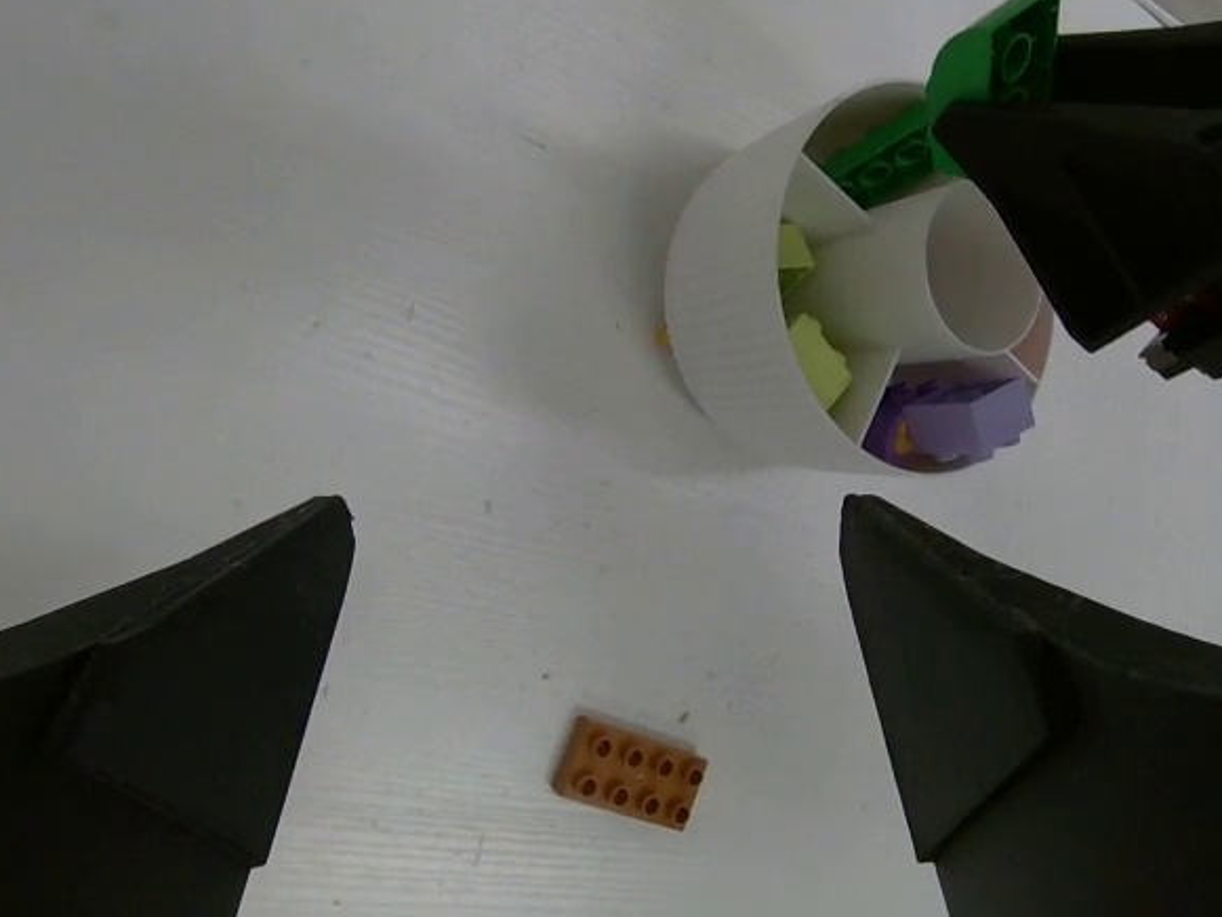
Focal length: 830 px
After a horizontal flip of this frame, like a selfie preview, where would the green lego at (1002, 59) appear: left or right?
Left
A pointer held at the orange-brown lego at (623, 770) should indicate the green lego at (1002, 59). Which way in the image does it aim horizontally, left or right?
Right
